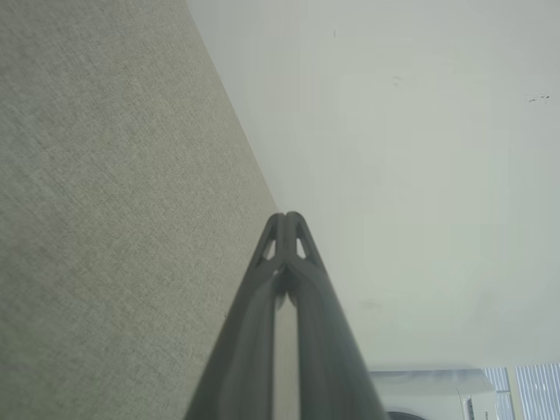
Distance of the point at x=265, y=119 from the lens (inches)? ~23.5 inches
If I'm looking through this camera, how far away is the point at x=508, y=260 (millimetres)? ~752 millimetres
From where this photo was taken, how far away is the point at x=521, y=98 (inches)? ~19.5 inches
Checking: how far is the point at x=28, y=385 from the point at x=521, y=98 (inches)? ~29.0 inches
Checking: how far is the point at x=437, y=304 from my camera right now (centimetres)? ~90.5 centimetres
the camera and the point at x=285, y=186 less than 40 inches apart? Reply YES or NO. YES
